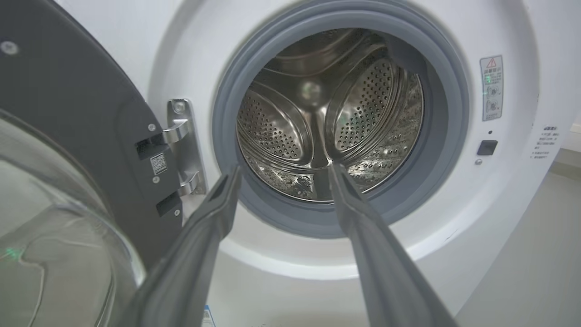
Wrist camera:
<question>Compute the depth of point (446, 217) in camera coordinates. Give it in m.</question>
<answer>0.37 m from the camera.</answer>
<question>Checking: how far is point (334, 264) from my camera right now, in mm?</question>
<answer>Somewhere near 421 mm.</answer>
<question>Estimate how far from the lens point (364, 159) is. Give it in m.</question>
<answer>That's 0.72 m.</answer>
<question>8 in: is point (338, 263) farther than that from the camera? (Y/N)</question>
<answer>Y</answer>
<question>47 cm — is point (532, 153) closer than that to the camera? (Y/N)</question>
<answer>Y</answer>
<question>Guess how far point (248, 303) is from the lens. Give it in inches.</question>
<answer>About 18 in.</answer>
